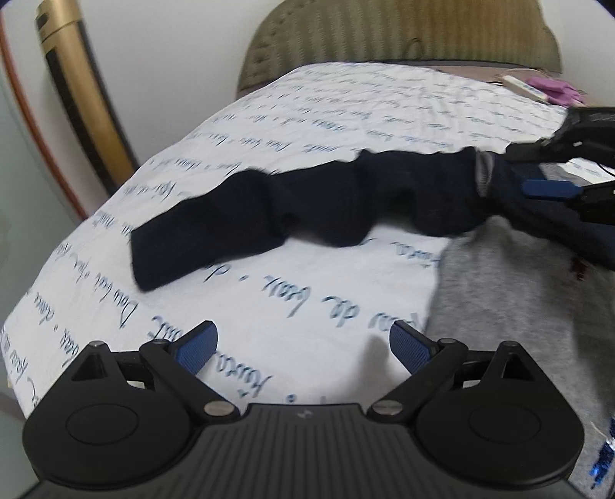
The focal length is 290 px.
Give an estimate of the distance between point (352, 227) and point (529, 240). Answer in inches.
Roughly 6.2in.
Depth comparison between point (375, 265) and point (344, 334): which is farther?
Point (375, 265).
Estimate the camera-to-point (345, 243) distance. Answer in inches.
Roughly 8.4in.
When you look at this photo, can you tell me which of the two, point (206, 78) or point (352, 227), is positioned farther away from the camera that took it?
Point (206, 78).
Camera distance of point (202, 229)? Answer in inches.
Roughly 8.9in.
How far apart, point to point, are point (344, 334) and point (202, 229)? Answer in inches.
Roughly 5.5in.
